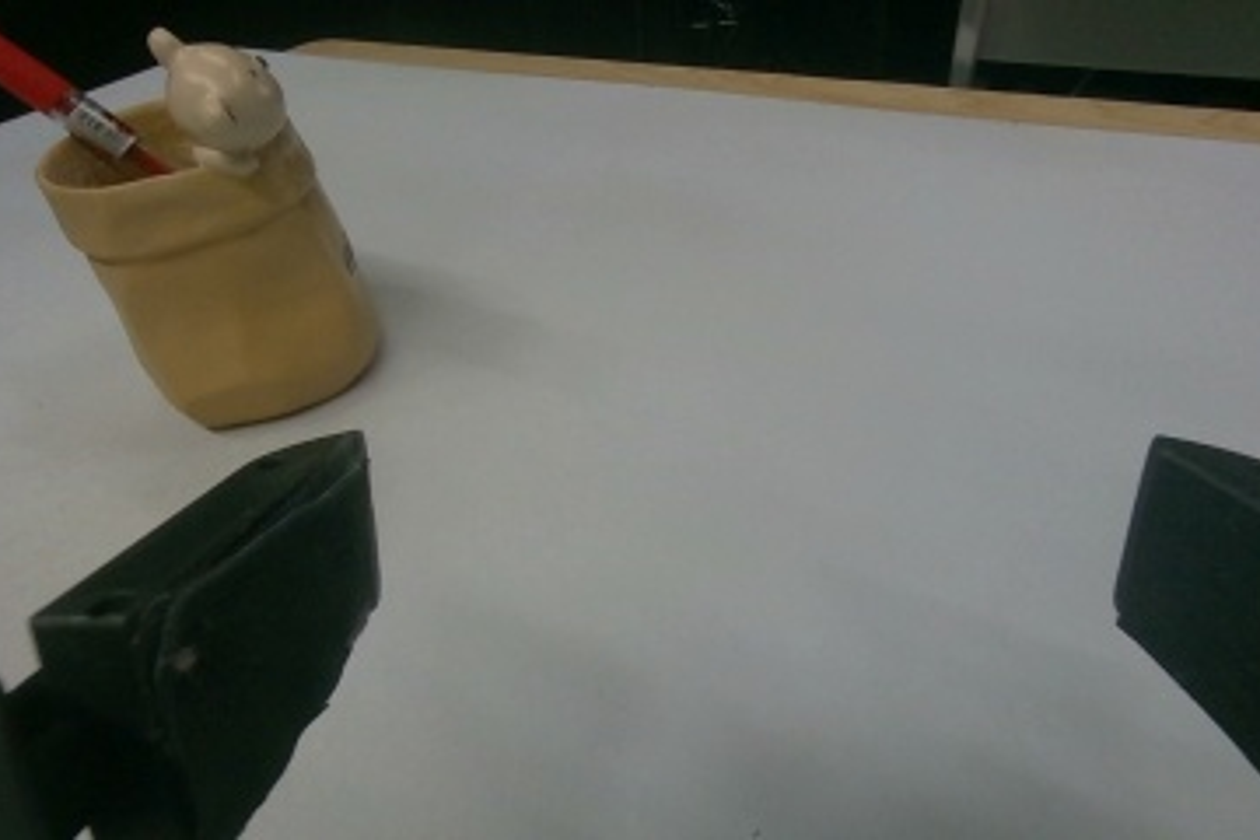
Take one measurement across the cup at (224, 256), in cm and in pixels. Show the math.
Physical size: about 11.0 cm
Edge pixels: (140, 101), (307, 409)
Apparent size = sqrt((307 - 140)^2 + (409 - 101)^2) = 350 px
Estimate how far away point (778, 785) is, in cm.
14.4
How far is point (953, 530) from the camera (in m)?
0.185
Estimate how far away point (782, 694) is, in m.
0.158
